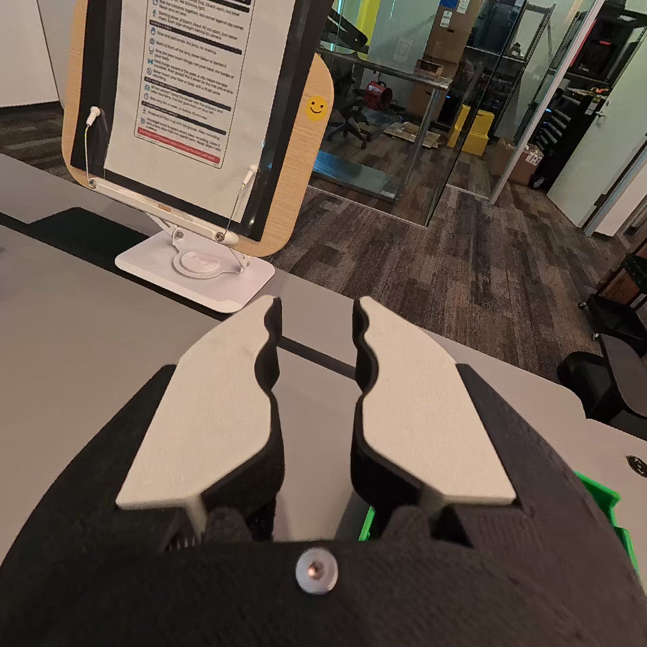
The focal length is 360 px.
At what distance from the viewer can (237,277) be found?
2.004 feet

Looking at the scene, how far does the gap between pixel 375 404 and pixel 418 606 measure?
0.131 feet

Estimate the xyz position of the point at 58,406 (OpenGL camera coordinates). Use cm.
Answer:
(-28.3, -8.9, -38.4)

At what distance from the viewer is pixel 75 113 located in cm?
46.2

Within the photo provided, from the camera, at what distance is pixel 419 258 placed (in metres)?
2.375

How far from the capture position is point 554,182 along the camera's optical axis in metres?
4.214

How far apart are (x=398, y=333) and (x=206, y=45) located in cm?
45.3

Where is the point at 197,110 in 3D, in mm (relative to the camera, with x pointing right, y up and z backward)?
(-149, 251, -422)

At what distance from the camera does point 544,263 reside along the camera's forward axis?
2763 millimetres

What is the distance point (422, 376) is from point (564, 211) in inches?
185.65

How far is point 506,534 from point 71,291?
1.963 ft

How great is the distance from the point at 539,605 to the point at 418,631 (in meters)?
0.017

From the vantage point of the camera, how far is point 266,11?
370mm

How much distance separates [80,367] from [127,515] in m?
0.442

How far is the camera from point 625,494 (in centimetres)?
50.1

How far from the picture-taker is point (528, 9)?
4.403 metres

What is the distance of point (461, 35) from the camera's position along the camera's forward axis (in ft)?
15.141

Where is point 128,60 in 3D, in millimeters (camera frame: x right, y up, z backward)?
(-232, 313, -424)
